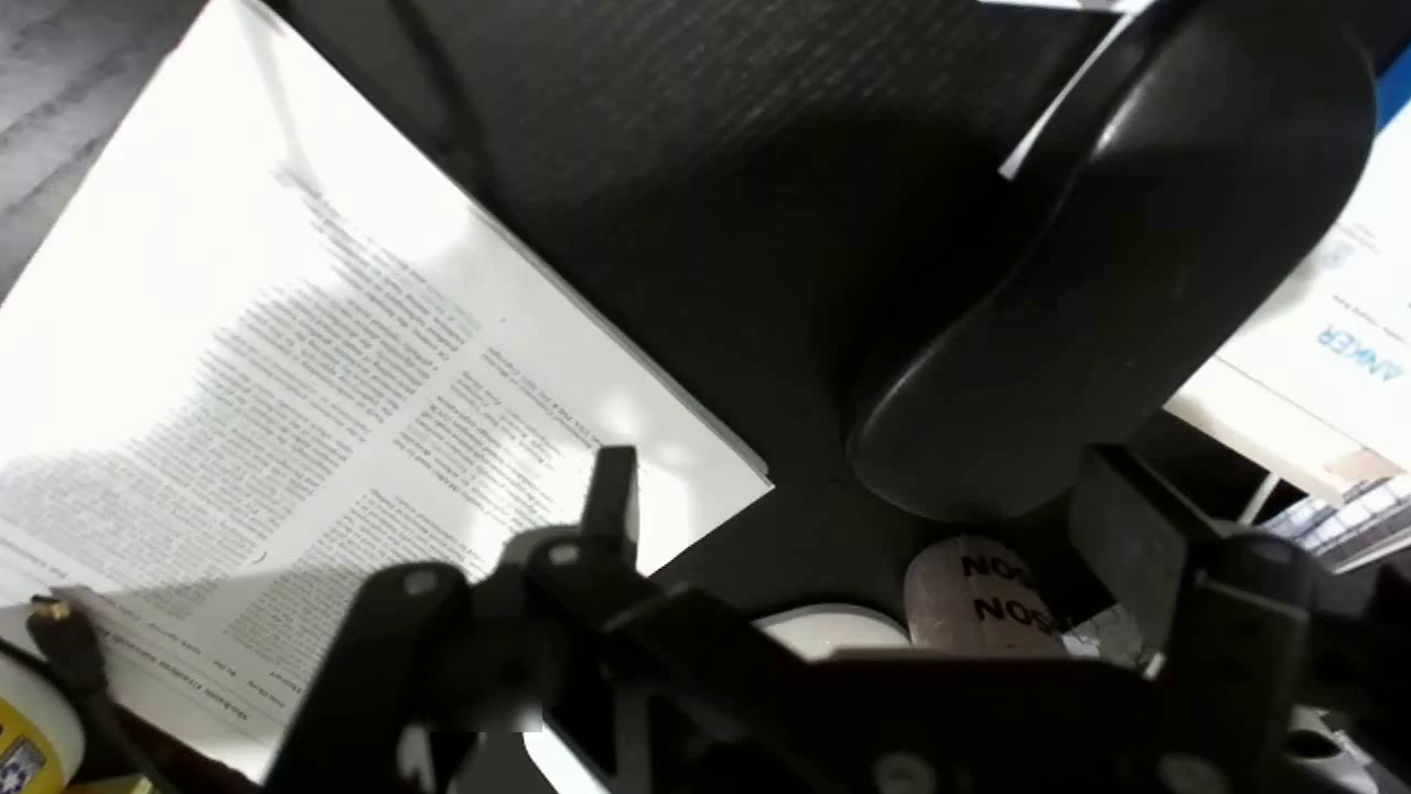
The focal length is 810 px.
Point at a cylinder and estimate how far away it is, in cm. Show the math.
Position in the image: (976, 607)
Opposite edges: (903, 595), (1040, 595)
Apparent span = 1040 - 903 = 137 px
Actual span ≈ 5.0 cm
Distance = focal length * actual span / apparent span = 810 * 5.0 / 137 = 29.6 cm
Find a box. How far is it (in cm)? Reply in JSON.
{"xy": [1347, 304], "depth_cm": 23.8}
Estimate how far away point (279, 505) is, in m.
0.301
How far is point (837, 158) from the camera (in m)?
0.242
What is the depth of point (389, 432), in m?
0.286
